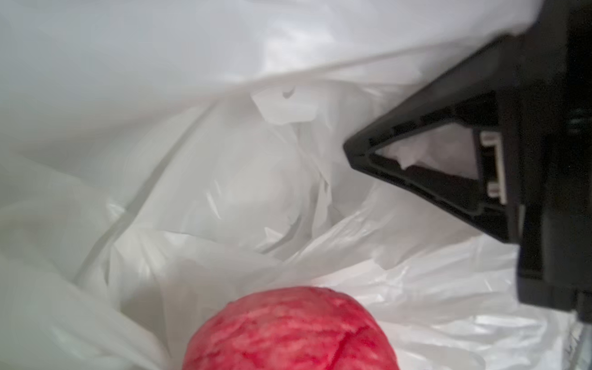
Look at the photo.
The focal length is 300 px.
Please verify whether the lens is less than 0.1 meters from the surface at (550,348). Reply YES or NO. NO.
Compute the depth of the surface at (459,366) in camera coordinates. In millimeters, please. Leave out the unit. 176
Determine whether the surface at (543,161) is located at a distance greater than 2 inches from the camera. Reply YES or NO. YES.
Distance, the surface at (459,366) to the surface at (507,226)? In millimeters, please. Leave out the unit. 116
